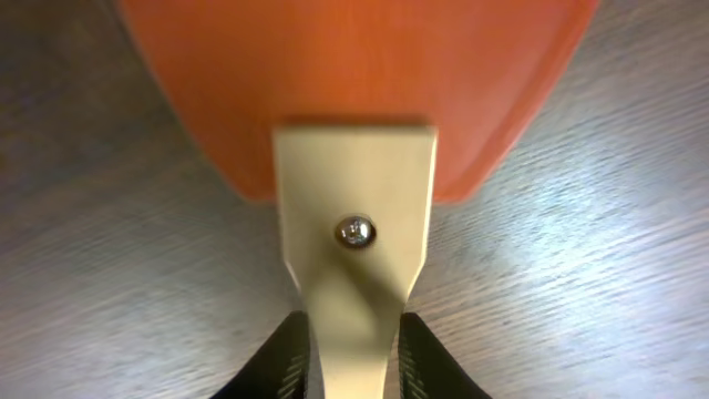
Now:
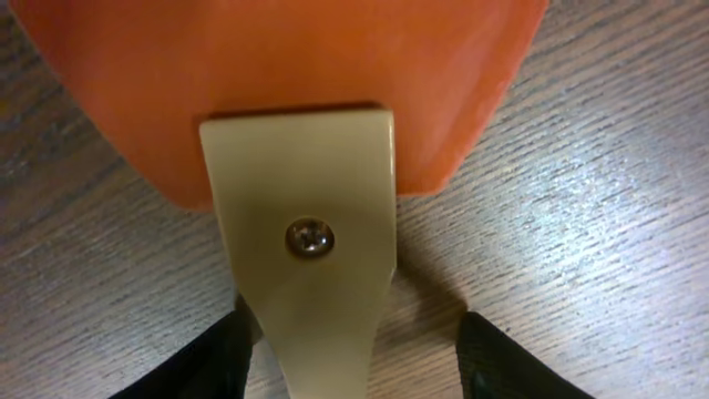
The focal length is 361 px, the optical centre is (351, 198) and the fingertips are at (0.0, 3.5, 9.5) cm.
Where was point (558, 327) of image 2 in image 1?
[551, 324]
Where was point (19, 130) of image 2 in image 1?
[107, 117]
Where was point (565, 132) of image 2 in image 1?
[571, 159]
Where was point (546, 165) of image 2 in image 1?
[553, 186]
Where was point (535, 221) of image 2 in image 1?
[540, 231]
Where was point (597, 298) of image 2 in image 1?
[589, 300]
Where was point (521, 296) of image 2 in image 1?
[521, 294]
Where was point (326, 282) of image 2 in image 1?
[364, 269]
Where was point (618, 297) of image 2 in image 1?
[608, 301]
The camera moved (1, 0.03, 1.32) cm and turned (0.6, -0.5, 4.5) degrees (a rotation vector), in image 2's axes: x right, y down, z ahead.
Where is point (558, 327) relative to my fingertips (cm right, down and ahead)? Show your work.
In image 1: (551, 324)
Lens distortion: small
Without the rotation = (551, 324) rotated by (-0.6, 0.5, -4.5) degrees = (565, 313)
Parallax in y = 313 - 327 = -14 px
Pixels from centre = 313 - 198 = 115 px
Depth = (focal length × move down - pixels from centre × move ahead) / parallax = (361 × 0.03 - 115 × 1.32) / (-14) = (10.83 - 151.8) / (-14) = -140.97 / (-14) = 10.1 cm
Right of the camera = (x - centre x) × depth / focal length = (558 - 351) × 10.1 / 361 = 5.8 cm
Down from the camera = (y - centre y) × depth / focal length = (327 - 198) × 10.1 / 361 = 3.6 cm
Offset = (right, down, depth) - fingertips = (5.8, 3.6, 10.1) - (0.0, 3.5, 9.5) = (5.8, 0.1, 0.6) cm
Would closing now pinch that exact spot? no
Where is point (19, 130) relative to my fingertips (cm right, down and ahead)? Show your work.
In image 1: (107, 117)
Lens distortion: small
Without the rotation = (107, 117) rotated by (-0.6, 0.5, -4.5) degrees = (107, 141)
Parallax in x = 107 - 19 = 88 px
Pixels from centre = 107 - 351 = -244 px
Depth = (focal length × move right - pixels from centre × move ahead) / parallax = (361 × 1 - (-244) × 1.32) / 88 = (361 - (-322.08)) / 88 = 683.08 / 88 = 7.8 cm
Right of the camera = (x - centre x) × depth / focal length = (19 - 351) × 7.8 / 361 = -7.2 cm
Down from the camera = (y - centre y) × depth / focal length = (130 - 198) × 7.8 / 361 = -1.5 cm
Offset = (right, down, depth) - fingertips = (-7.2, -1.5, 7.8) - (0.0, 3.5, 9.5) = (-7.2, -5.0, -1.7) cm
Would closing now pinch that exact spot? no
